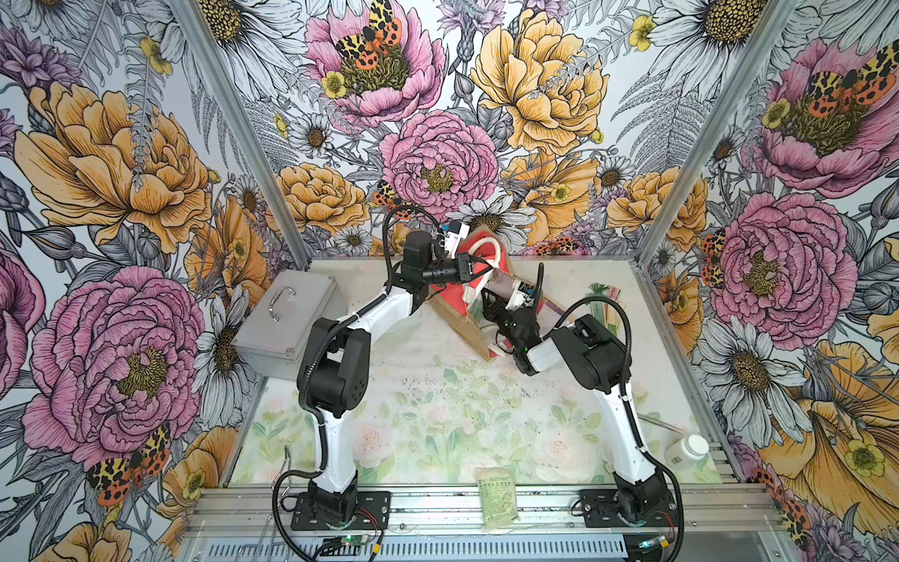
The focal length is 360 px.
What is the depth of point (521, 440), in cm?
85.1
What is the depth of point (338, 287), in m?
0.994
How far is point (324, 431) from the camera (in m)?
0.576
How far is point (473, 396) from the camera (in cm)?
91.9
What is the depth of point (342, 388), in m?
0.534
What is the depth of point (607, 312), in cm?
107.4
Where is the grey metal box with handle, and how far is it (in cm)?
(302, 299), 92.4 cm
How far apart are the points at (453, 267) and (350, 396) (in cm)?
37.4
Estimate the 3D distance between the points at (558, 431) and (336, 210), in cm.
90.8
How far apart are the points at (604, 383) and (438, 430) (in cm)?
42.9
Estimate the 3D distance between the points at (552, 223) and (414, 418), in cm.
73.8
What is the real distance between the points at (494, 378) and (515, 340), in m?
0.136
